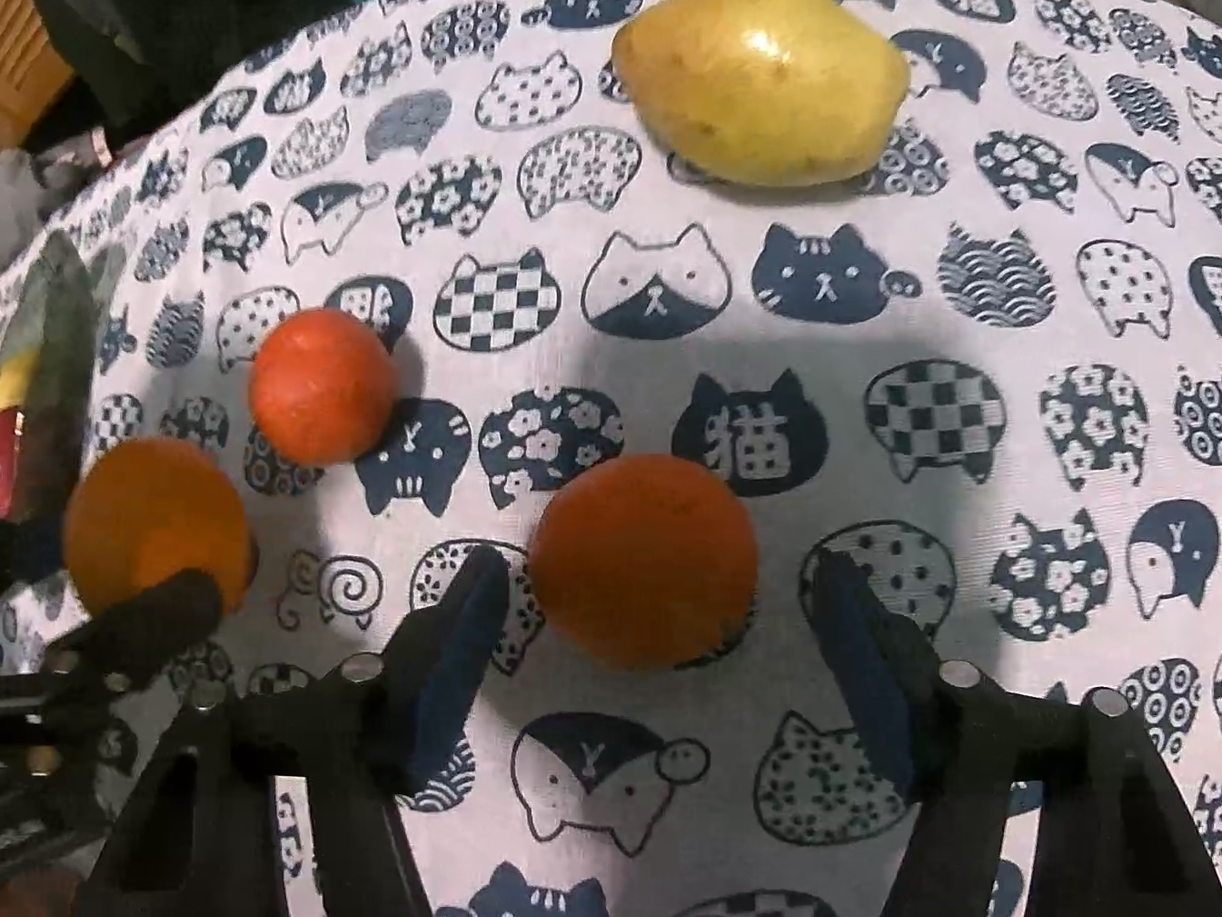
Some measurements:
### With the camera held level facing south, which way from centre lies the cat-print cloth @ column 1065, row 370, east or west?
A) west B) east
A

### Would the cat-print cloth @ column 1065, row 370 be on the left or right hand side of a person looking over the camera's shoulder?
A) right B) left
A

